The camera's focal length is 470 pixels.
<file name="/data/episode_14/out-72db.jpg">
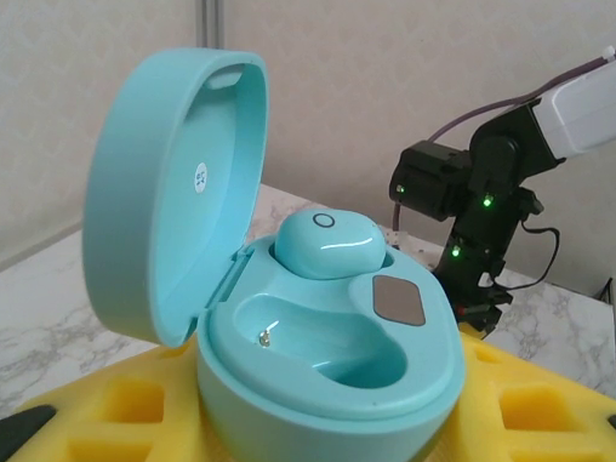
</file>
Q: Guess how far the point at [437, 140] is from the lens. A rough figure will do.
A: 0.73 m
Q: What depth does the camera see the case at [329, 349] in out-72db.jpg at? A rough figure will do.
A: 0.08 m
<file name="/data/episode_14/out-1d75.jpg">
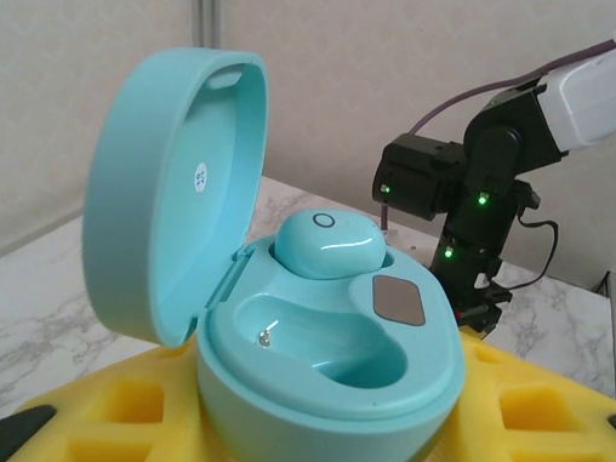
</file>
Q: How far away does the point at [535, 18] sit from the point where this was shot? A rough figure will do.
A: 0.59 m
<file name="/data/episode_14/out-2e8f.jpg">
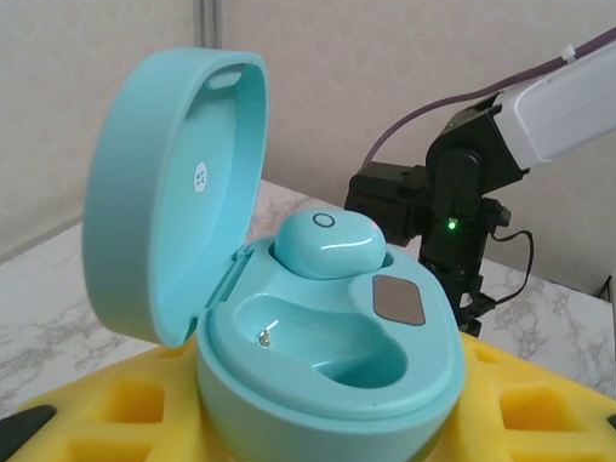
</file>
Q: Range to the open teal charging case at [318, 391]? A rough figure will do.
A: 0.06 m
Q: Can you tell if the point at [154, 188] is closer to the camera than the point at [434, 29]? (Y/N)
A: Y
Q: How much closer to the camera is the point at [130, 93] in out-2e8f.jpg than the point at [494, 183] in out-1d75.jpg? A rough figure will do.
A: 0.30 m
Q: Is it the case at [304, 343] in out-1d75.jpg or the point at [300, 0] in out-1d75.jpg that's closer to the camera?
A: The case at [304, 343] in out-1d75.jpg
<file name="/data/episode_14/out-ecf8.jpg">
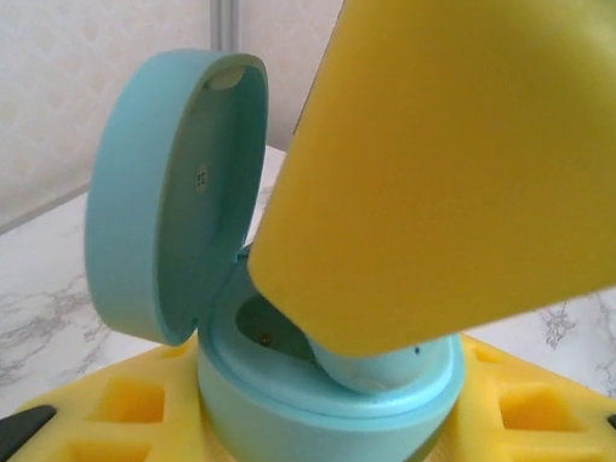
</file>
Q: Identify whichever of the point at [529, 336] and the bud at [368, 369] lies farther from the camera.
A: The point at [529, 336]
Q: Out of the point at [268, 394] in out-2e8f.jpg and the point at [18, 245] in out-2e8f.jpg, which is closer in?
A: The point at [268, 394] in out-2e8f.jpg
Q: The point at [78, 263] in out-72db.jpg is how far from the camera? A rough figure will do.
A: 0.62 m
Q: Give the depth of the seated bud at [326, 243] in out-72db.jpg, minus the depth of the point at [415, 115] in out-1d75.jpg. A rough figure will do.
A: -0.63 m
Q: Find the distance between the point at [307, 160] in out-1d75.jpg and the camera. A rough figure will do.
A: 0.86 m
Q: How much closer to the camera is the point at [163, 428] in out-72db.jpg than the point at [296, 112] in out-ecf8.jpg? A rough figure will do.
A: 0.77 m
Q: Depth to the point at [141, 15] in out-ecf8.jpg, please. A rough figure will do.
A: 0.65 m
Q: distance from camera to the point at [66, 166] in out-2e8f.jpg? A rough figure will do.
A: 0.67 m
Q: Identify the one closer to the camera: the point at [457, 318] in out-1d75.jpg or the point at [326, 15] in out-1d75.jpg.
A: The point at [457, 318] in out-1d75.jpg
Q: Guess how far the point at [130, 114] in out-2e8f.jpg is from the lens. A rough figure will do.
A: 0.07 m
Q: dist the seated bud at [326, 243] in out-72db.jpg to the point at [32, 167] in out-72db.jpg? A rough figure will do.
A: 0.65 m
